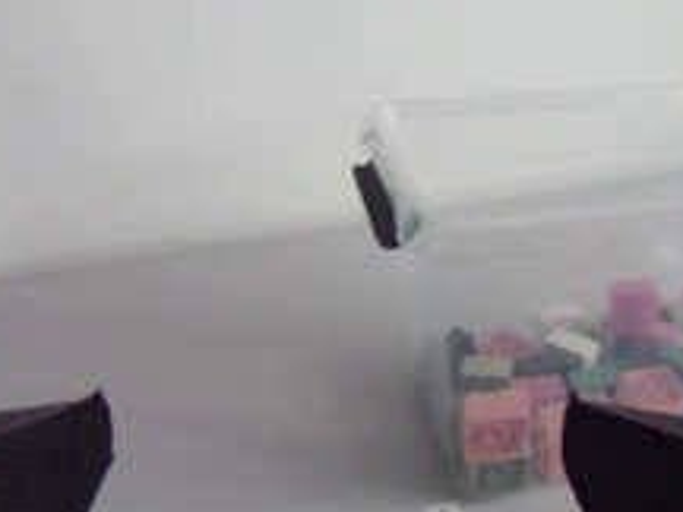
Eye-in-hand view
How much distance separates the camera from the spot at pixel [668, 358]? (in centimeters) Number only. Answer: 34
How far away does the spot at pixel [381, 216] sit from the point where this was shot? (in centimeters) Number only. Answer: 33
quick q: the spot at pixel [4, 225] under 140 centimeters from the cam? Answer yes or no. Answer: Yes.
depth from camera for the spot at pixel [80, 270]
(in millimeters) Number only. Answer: 659
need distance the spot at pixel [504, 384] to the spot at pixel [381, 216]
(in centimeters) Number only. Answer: 10
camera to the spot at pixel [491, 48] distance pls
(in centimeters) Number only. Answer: 67
